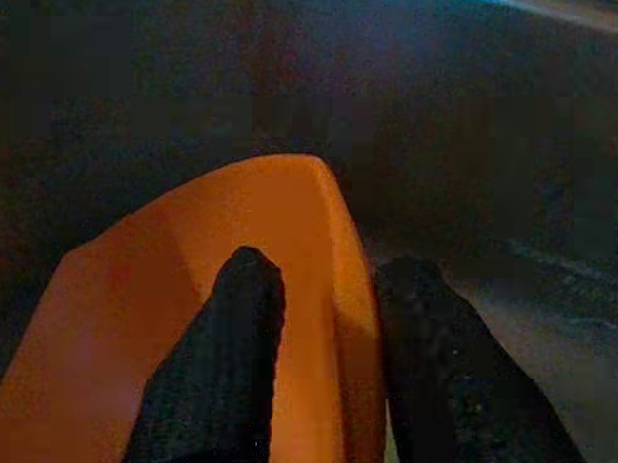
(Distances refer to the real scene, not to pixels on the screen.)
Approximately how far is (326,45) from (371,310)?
0.170 metres

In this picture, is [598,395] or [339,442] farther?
[598,395]

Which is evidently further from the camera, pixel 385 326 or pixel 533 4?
pixel 533 4

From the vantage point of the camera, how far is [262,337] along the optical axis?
74 millimetres

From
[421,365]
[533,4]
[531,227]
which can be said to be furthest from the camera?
[531,227]

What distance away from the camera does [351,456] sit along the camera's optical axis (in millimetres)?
78

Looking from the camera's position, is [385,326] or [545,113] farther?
[545,113]

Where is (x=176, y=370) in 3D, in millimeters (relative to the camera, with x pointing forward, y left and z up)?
(66, 18, -19)

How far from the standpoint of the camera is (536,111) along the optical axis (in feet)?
0.740

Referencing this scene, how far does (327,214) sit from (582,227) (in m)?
0.186

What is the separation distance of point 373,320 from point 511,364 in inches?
1.06

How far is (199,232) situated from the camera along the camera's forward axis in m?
0.206

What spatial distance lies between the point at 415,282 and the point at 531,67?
0.172 metres

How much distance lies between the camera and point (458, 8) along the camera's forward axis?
8.38 inches

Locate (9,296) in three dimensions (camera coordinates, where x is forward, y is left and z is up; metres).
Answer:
(0.219, 0.135, -0.029)

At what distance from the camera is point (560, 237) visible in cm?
26.1

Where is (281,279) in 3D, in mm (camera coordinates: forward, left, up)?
(94, 5, -9)

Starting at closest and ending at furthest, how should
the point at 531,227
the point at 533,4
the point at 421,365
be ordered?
the point at 421,365, the point at 533,4, the point at 531,227

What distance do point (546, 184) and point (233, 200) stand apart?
0.504 ft

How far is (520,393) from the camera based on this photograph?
64 mm

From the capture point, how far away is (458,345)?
0.069 m

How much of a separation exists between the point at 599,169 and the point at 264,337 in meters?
0.214

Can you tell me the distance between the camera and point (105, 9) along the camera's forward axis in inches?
7.79
